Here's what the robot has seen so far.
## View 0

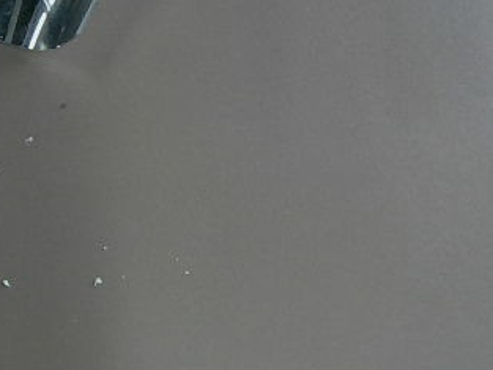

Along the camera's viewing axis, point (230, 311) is 12.7 in out.
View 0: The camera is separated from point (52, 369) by 12.8 in.
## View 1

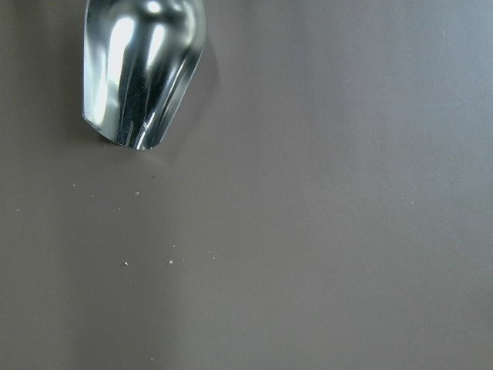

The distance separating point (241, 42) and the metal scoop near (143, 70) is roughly 3.6 in.
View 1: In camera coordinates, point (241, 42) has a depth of 12.5 in.
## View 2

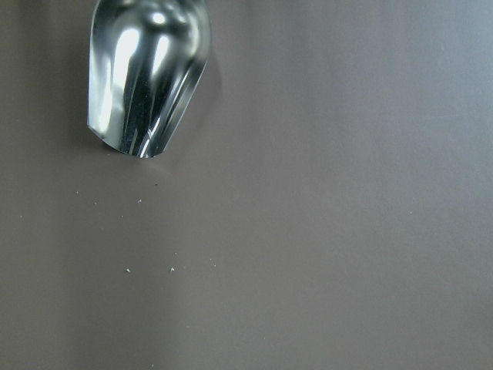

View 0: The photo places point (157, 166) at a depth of 12.5 in.
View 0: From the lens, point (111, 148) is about 12.5 in away.
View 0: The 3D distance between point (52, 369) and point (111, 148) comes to 3.9 in.
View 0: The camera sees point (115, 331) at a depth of 12.7 in.
